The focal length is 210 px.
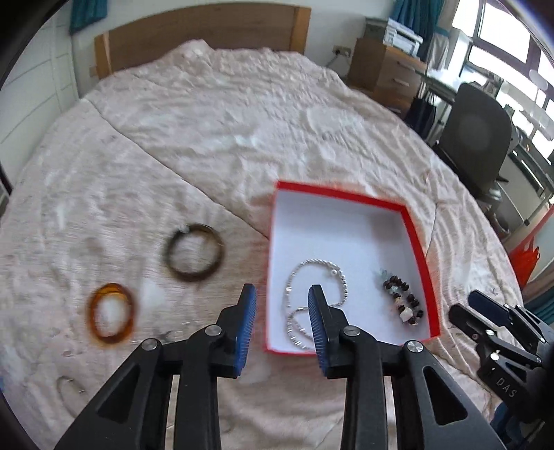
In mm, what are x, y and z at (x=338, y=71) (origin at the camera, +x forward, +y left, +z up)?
(1369, -480, 1396)

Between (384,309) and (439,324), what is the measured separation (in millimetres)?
76

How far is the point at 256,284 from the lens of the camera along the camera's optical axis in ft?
0.743

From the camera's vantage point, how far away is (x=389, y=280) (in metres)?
0.252

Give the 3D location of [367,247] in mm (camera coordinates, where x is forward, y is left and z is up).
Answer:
(280, -119, -17)

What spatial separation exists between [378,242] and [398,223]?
0.053 m

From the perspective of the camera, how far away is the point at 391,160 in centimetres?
41.7

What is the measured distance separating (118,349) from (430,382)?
0.268m

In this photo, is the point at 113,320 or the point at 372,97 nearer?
the point at 113,320

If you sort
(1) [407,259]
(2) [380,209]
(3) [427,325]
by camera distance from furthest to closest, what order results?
(2) [380,209], (1) [407,259], (3) [427,325]

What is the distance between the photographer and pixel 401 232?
29.2 centimetres

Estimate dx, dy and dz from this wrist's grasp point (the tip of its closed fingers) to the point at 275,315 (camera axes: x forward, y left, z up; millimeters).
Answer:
(81, 7, -48)

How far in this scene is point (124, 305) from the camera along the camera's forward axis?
18.7cm

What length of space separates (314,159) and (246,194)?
0.161 meters

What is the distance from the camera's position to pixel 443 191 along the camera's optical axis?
0.379m

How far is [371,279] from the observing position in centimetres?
25.2

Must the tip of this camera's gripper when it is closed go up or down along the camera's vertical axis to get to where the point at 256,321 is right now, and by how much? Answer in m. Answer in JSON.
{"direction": "down", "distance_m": 0.053}

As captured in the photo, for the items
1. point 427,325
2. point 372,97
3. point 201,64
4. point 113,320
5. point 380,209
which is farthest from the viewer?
point 372,97

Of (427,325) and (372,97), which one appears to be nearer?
(427,325)

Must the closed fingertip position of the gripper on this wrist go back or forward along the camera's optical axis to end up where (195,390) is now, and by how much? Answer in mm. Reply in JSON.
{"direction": "back", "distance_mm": 84}

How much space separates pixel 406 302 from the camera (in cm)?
23.6

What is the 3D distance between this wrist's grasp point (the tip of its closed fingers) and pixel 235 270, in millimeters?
115

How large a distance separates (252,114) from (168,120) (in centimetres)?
22.1

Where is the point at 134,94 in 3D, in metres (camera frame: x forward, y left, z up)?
(0.565, 0.597, 0.573)

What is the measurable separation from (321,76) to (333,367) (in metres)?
1.139

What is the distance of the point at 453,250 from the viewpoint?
0.285 meters
